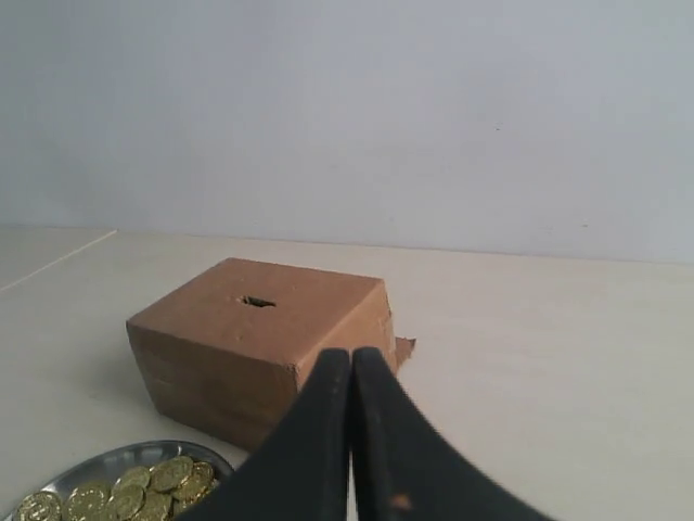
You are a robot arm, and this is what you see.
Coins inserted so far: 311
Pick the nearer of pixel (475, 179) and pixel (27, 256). pixel (475, 179)
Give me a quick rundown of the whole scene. A brown cardboard box with a slot in its top sits on a pale surface in front of a plain wall. A round metallic dish of gold-coloured coins is at the lower left. The dark gripper reaches in from the bottom of the frame.
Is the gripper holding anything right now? No, I can't see anything held in the dark gripper.
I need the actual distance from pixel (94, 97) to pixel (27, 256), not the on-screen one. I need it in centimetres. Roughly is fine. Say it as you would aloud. thirty-four centimetres
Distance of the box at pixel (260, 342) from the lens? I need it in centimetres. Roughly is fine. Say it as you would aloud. forty-one centimetres
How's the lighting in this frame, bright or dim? It's fairly dim and flat, but the scene is still easy to make out.
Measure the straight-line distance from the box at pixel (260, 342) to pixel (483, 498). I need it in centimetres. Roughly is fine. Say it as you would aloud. thirty-six centimetres
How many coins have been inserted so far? 311 coins have been inserted so far.
